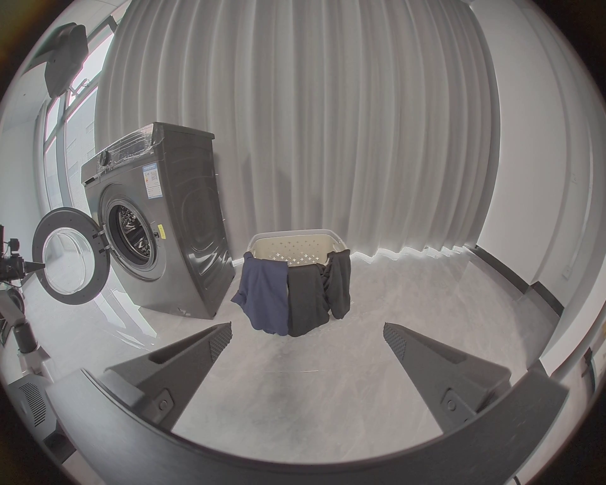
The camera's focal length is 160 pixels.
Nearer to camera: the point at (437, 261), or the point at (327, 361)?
It looks like the point at (327, 361) is nearer.
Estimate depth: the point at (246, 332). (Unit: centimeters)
Somewhere near 66.9 cm.
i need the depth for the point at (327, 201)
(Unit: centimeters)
The point at (327, 201) sits about 100.0 cm away.
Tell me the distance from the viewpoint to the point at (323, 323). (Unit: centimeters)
65.0 cm.
